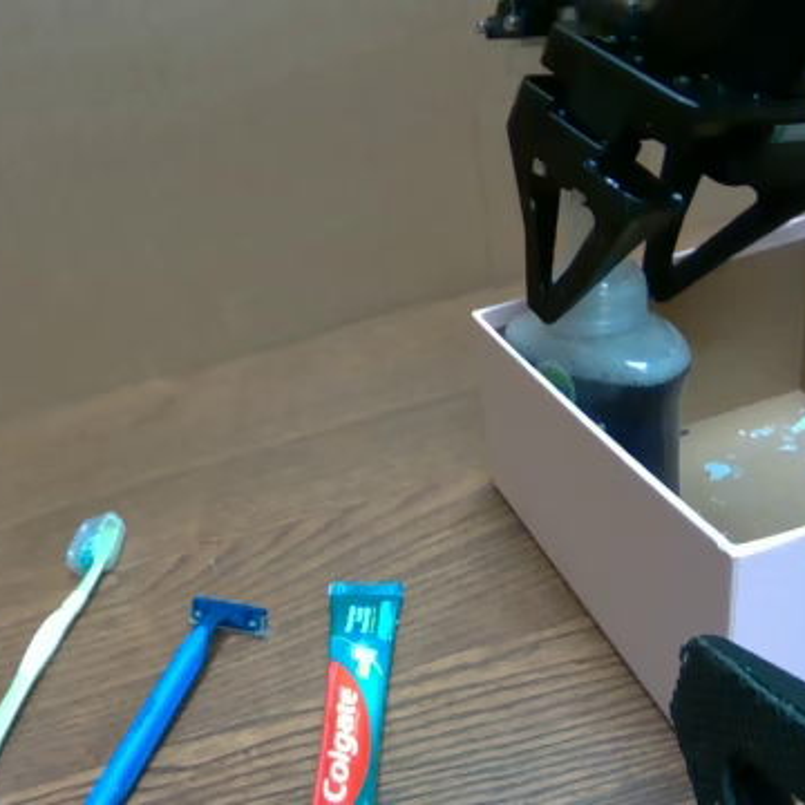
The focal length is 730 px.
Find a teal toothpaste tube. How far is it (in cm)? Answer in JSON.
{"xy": [365, 604], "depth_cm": 33.1}
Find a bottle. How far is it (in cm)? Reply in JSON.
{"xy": [609, 354], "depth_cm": 28.1}
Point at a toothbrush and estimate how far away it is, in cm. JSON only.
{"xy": [92, 551], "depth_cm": 40.9}
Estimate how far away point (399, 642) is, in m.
0.319
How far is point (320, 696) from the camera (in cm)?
30.3
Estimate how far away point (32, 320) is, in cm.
57.3
